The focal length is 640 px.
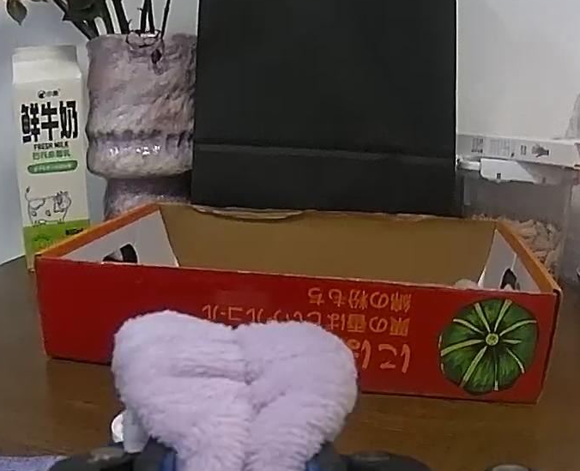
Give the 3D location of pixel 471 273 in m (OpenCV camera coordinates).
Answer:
(0.166, 0.033, 0.568)

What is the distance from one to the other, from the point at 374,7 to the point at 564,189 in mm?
237

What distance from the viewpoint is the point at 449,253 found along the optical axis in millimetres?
567

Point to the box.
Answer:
[298, 308]

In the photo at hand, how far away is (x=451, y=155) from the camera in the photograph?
55.4cm

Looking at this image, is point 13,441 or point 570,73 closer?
point 13,441

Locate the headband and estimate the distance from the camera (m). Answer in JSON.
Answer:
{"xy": [232, 413], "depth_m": 0.111}

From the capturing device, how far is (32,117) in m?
0.595

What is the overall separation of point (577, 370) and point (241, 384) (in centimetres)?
36.6

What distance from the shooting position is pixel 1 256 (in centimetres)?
83.7

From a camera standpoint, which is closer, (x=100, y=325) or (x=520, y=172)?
(x=100, y=325)

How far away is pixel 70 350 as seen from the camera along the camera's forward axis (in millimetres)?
402

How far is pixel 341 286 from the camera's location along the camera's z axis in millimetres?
357

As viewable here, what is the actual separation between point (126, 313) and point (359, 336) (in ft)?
0.472

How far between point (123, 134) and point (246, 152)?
4.97 inches

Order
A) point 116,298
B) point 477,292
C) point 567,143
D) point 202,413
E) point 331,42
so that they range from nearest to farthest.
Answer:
point 202,413
point 477,292
point 116,298
point 567,143
point 331,42

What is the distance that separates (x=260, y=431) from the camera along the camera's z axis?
11.0cm

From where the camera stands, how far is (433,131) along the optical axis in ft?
1.821

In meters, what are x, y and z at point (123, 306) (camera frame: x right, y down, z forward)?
(-0.103, 0.044, 0.385)
